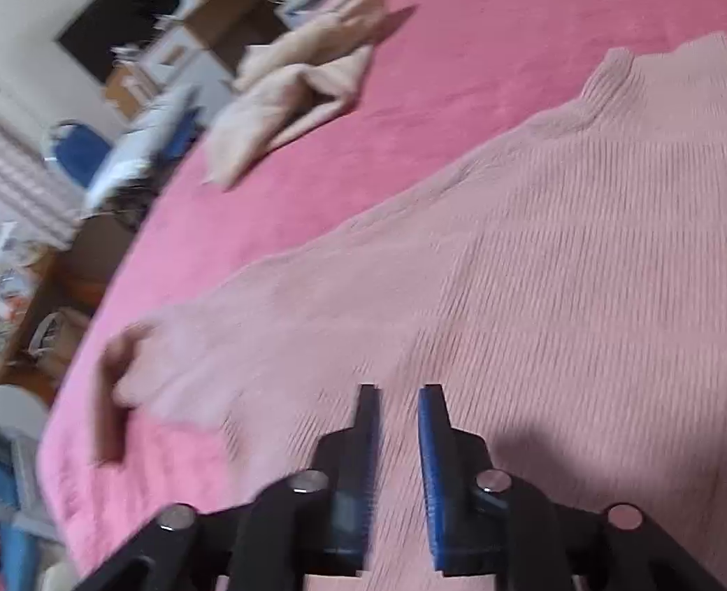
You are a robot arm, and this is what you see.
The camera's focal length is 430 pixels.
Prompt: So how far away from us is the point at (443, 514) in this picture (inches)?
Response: 2.9 in

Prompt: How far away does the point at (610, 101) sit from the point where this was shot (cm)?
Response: 21.5 cm

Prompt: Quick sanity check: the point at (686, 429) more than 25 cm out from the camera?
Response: no

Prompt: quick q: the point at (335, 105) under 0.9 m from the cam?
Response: yes

